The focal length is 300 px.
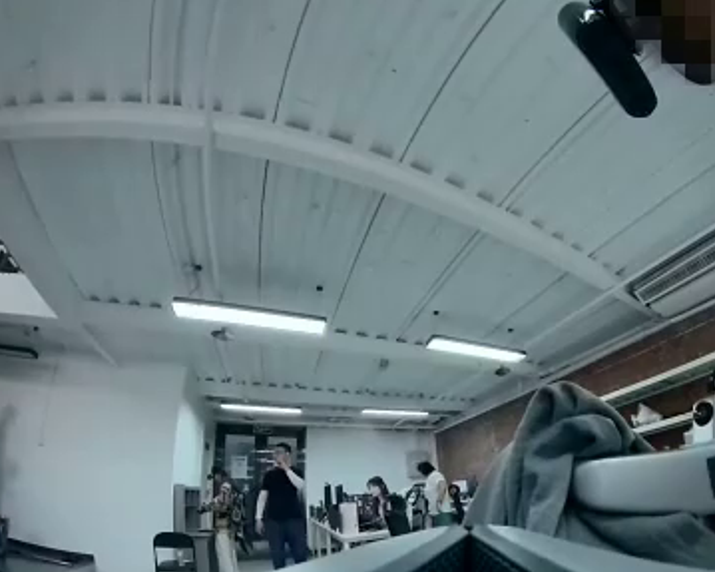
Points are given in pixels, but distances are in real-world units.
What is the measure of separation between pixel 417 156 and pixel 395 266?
3.239 feet

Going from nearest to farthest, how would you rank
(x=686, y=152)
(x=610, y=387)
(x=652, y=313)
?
(x=686, y=152) → (x=652, y=313) → (x=610, y=387)

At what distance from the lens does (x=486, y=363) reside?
384.4cm

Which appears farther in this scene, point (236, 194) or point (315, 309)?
point (315, 309)

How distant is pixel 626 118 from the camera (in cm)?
128.1

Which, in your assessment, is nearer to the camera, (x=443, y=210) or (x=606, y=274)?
(x=443, y=210)

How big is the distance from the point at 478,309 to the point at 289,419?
4.088 meters

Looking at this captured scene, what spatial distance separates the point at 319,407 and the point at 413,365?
1960mm

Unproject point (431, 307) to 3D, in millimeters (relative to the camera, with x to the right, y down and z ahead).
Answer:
(734, 206, 3039)

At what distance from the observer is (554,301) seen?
2.720 m

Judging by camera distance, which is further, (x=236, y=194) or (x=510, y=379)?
(x=510, y=379)

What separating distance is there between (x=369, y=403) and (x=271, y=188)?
3.923m

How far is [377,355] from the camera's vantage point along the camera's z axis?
366.5 cm

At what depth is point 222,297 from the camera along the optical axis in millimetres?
2718

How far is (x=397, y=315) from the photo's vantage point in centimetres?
319.6

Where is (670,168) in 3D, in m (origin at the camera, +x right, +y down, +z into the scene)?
(1.945, -1.002, 1.369)

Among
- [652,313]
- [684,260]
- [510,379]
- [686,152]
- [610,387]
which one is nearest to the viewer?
[686,152]

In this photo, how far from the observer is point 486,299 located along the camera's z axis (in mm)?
2834

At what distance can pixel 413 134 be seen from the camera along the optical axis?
1.715 m

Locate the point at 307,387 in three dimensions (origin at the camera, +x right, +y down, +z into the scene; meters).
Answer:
(-0.898, 1.658, 5.071)

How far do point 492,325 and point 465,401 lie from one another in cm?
222.3

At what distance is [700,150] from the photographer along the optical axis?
1.182 meters

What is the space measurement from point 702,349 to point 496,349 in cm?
228.1
